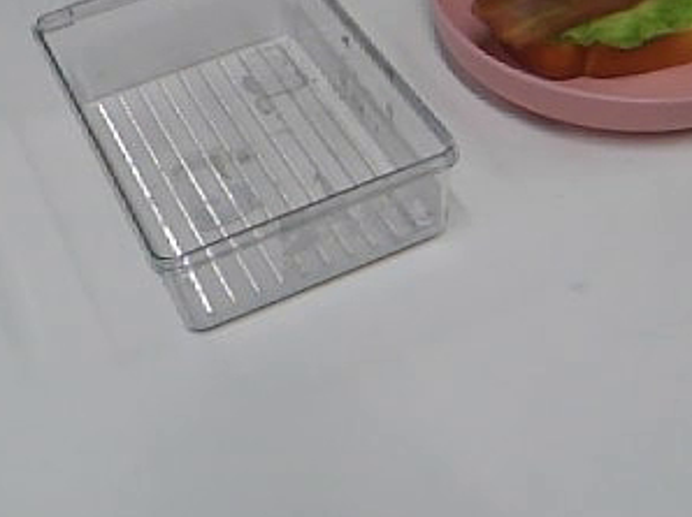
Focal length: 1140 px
Question: Work out which of the spot at (205, 441) and the spot at (407, 140) is closer to the camera.
Answer: The spot at (205, 441).

Question: depth from camera for the spot at (147, 161)
Answer: 21.7 inches.

Question: The spot at (672, 439) — depth?
Answer: 16.4 inches.

Question: Camera-to-spot at (54, 420) range?
Answer: 17.7 inches.

Question: How much is the distance from the spot at (686, 367) to the spot at (54, 420)?
Answer: 9.7 inches.

Question: Give me the depth of the spot at (686, 367).
Answer: 17.3 inches.

